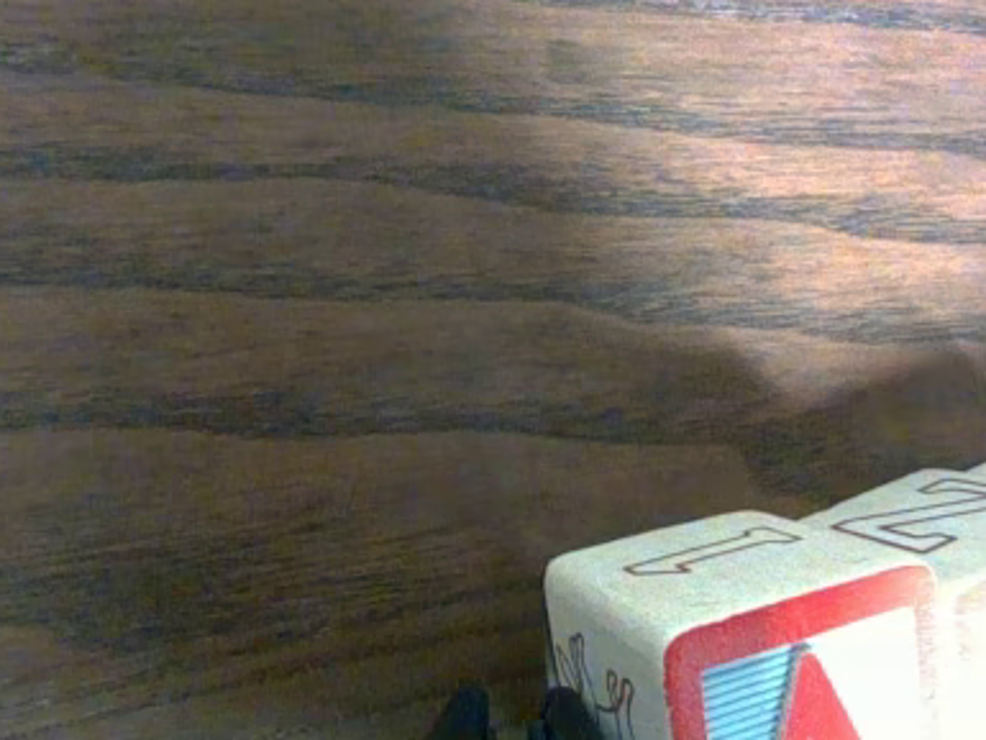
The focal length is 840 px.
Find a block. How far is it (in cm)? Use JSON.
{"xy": [736, 620], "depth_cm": 7.2}
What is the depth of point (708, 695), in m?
0.072
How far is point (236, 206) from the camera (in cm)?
8.5
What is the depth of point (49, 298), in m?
0.080
